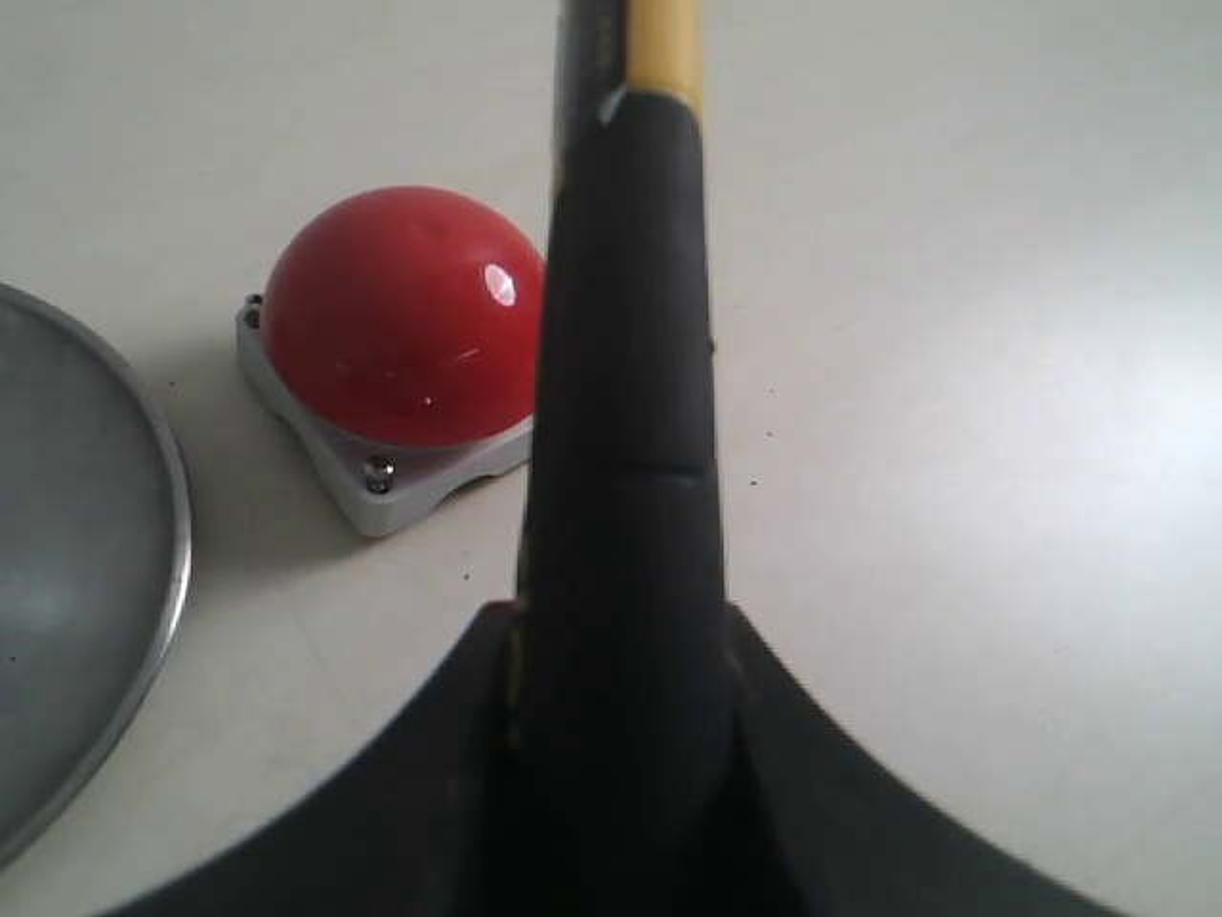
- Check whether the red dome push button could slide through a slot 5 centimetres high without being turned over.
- No.
